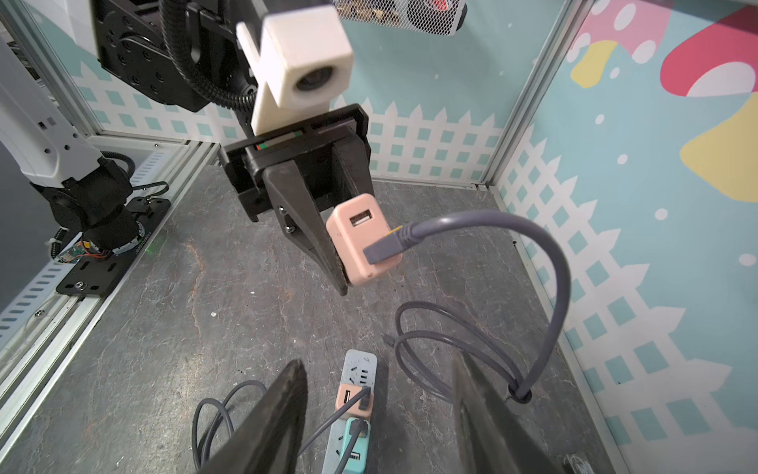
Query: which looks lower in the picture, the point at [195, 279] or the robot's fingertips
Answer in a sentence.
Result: The robot's fingertips are lower in the picture.
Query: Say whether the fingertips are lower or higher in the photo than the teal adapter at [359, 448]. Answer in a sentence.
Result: In the photo, the fingertips appear higher than the teal adapter at [359, 448].
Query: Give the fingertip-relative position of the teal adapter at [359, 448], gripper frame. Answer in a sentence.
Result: The three-part move needed to put the fingertips on the teal adapter at [359, 448] is 1.5 centimeters left, 21.4 centimeters down and 8.4 centimeters forward.
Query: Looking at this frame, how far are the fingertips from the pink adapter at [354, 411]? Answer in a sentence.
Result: The pink adapter at [354, 411] is located 25.2 centimeters from the end effector's fingertips.
